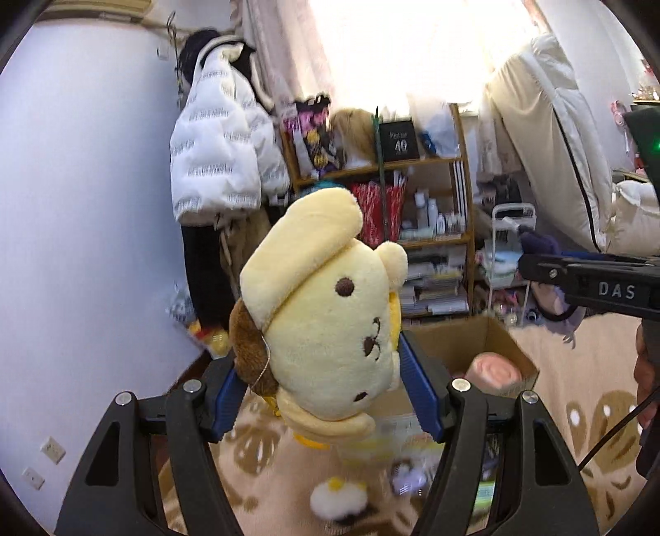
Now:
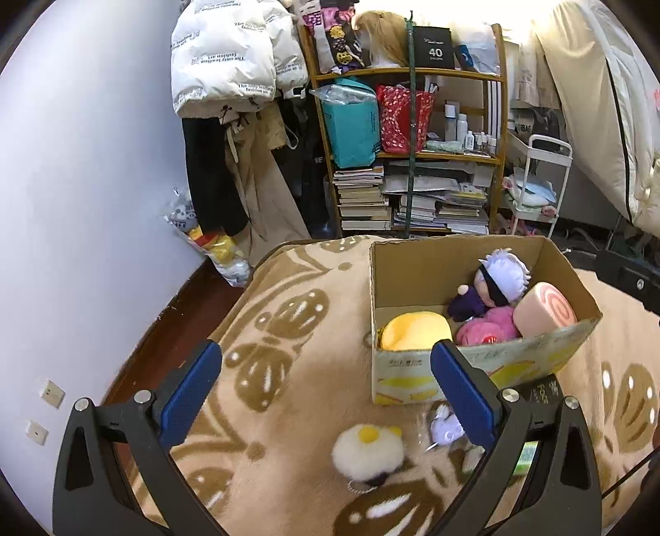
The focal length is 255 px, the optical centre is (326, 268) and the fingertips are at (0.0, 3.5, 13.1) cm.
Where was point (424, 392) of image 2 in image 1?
[383, 452]
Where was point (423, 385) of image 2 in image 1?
[382, 447]
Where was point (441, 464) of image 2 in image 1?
[404, 509]
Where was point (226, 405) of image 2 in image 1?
[226, 471]
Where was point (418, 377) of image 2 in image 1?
[376, 440]
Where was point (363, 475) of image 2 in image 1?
[333, 514]
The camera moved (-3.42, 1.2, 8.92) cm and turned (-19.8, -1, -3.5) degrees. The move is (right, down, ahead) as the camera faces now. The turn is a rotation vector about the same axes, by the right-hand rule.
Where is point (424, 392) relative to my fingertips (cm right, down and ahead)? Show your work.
Same point in image 1: (383, 452)
Lens distortion: too large to triangulate
Depth ≈ 20.7 cm
Right of the camera ≈ 9.2 cm
Down from the camera ≈ 11.6 cm
From the fingertips = (right, down, depth) - fingertips = (9.2, 11.6, 20.7) - (0.0, 3.5, 13.1) = (9.2, 8.1, 7.6) cm
Would closing now pinch that exact spot? no
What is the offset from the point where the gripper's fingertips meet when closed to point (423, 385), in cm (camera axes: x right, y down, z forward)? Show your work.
Same point in image 1: (382, 447)
Lens distortion: too large to triangulate
Depth ≈ 19.7 cm
Right of the camera ≈ 8.6 cm
Down from the camera ≈ 10.4 cm
From the fingertips = (right, down, depth) - fingertips = (8.6, 10.4, 19.7) - (0.0, 3.5, 13.1) = (8.6, 6.9, 6.6) cm
Would closing now pinch that exact spot? no
